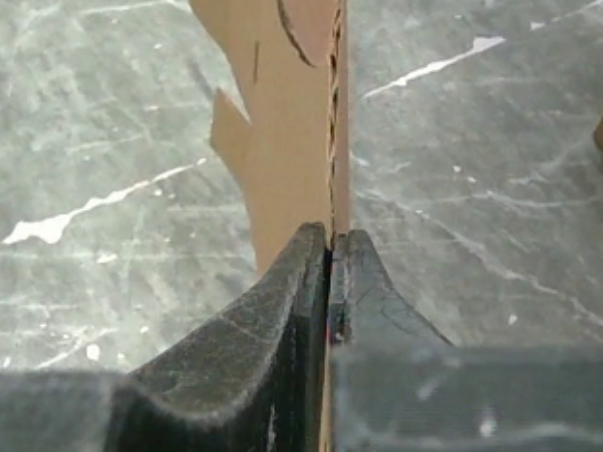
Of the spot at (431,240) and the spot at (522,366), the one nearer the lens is the spot at (522,366).
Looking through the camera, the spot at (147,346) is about forty-two centimetres away.
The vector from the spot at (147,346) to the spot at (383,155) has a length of seventeen centimetres.
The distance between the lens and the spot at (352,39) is forty-eight centimetres.
